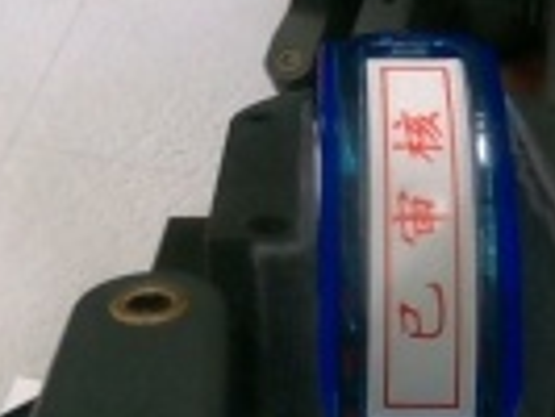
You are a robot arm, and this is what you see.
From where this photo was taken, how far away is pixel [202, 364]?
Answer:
7.2 cm.
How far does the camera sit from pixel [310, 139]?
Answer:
10.8 cm.
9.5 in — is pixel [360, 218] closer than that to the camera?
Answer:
Yes.
